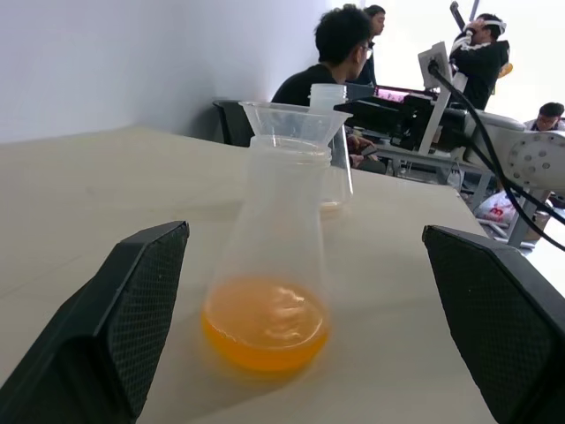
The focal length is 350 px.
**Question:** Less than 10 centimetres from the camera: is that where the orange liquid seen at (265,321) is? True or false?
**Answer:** False.

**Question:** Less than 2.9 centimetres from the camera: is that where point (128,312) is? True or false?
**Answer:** False.

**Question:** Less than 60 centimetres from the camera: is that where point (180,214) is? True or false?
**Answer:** True.

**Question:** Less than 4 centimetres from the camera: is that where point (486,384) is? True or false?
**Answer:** False.

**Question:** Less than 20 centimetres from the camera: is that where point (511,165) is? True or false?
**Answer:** False.

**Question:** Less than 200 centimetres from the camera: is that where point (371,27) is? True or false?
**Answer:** True.

